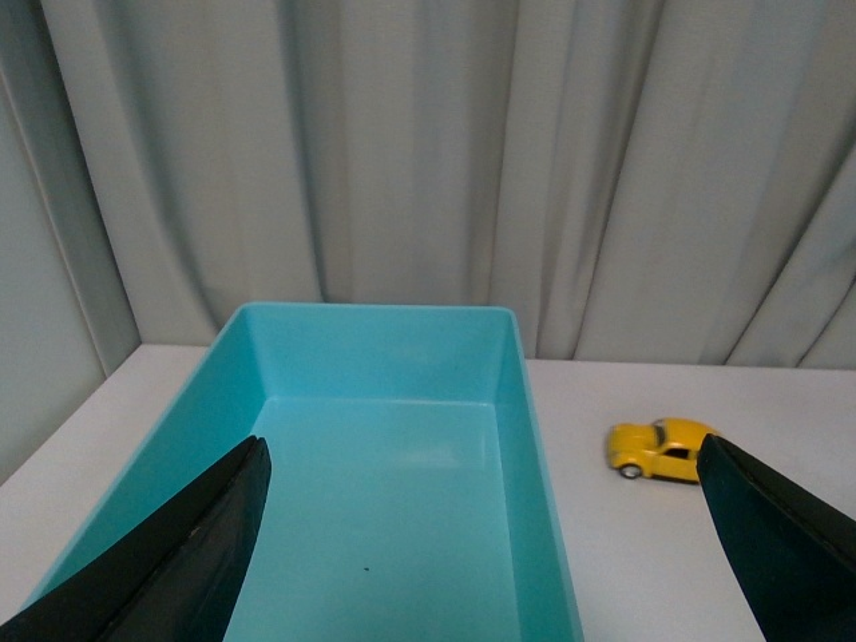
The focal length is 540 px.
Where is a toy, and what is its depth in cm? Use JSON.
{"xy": [661, 448], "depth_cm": 42.7}
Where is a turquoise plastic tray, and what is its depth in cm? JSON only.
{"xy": [411, 527], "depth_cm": 38.8}
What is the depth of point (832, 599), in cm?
7.2
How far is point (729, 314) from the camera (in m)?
0.550
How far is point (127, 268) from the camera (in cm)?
54.5
